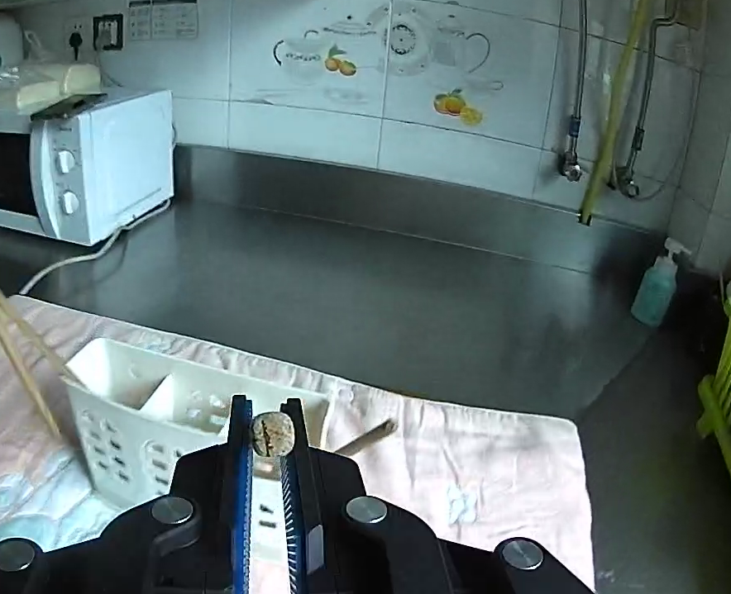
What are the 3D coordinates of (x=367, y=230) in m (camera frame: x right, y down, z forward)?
(0.006, -0.140, 1.070)

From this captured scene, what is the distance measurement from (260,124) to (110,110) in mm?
351

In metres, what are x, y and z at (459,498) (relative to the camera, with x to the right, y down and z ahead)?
(0.098, 0.194, 0.467)

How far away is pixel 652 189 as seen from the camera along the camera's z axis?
3.084 feet

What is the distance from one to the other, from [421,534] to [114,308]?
0.706 m

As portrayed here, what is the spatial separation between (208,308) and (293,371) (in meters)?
0.195

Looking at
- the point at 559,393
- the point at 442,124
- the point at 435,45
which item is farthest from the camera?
the point at 442,124

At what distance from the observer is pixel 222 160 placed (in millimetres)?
1068

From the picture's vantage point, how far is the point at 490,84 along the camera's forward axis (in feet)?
3.044

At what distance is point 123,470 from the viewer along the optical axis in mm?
354

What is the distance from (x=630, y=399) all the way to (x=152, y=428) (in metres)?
0.651

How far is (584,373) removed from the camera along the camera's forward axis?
71.6 centimetres

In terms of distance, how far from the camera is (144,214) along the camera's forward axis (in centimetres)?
96.9

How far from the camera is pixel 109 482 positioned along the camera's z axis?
37.1cm

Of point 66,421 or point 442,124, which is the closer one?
point 66,421

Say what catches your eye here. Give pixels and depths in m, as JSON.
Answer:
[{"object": "white slotted utensil caddy", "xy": [129, 443], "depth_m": 0.330}, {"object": "steel counter", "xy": [344, 269], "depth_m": 0.888}, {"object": "microwave", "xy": [63, 170], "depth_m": 0.731}, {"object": "pink cloth", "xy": [468, 468], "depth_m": 0.505}]

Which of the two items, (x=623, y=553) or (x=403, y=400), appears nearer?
(x=623, y=553)

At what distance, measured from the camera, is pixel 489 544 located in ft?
1.386
